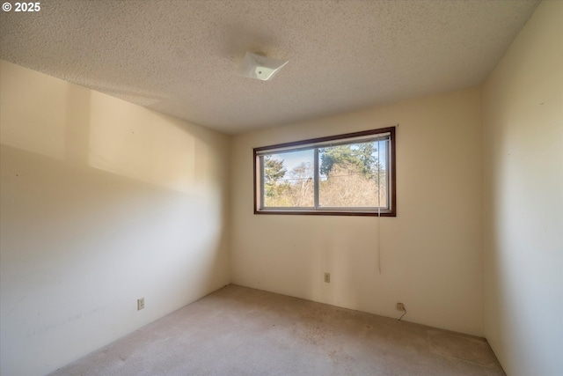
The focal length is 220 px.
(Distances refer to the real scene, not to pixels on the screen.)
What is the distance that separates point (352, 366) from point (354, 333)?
46 centimetres

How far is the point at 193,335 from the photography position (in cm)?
217

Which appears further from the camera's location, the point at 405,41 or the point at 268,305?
the point at 268,305

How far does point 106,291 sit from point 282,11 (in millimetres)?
2690

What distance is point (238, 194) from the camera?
3568mm

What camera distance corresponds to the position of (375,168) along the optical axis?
261 cm

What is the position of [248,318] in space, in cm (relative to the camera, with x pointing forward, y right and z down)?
(249, -37, 145)

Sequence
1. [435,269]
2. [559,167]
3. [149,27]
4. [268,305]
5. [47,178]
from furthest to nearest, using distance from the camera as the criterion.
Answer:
[268,305], [435,269], [47,178], [149,27], [559,167]

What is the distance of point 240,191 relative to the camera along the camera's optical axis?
3.55m

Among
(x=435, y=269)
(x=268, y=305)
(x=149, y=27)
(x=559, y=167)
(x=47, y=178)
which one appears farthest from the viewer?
(x=268, y=305)

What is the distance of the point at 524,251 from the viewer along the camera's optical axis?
1412 mm

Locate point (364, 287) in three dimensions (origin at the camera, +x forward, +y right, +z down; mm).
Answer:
(2570, 954, 1141)

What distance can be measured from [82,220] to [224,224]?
5.89 ft

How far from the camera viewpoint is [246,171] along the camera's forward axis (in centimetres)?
349

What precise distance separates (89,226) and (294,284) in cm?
237

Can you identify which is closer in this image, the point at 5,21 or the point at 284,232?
the point at 5,21

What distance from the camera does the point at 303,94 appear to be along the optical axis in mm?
2256

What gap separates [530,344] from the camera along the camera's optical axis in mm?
1349

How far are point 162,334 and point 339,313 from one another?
6.12 feet

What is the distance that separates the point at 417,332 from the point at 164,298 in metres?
2.71

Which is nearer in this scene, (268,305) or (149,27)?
(149,27)

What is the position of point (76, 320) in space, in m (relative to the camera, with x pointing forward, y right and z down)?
(1.89, -1.74, 1.11)

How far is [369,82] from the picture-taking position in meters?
2.02
